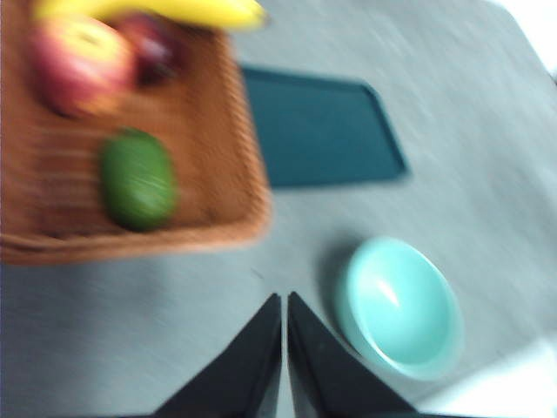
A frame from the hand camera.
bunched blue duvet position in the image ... not in frame
